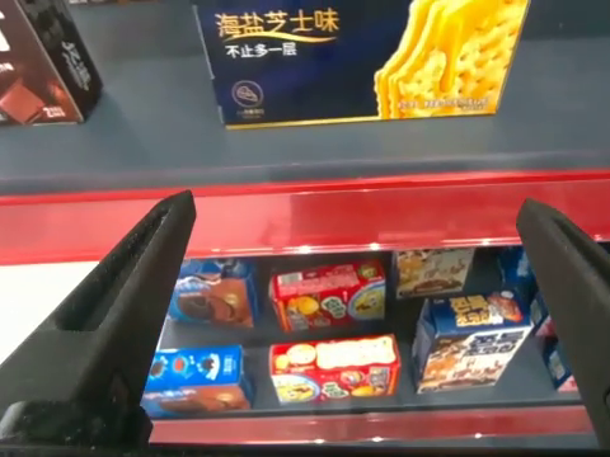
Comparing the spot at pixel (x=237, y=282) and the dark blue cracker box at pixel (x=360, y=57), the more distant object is the spot at pixel (x=237, y=282).
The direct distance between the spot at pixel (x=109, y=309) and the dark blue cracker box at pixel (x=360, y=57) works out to 18.7 cm.
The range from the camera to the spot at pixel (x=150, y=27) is 34.5 cm.
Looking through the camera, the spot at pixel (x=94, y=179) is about 22.8 cm away.
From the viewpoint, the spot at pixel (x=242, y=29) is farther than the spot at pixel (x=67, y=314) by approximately 13.3 cm.
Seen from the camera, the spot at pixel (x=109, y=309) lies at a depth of 8.7 cm.
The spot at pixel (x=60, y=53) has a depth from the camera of 24.1 cm.
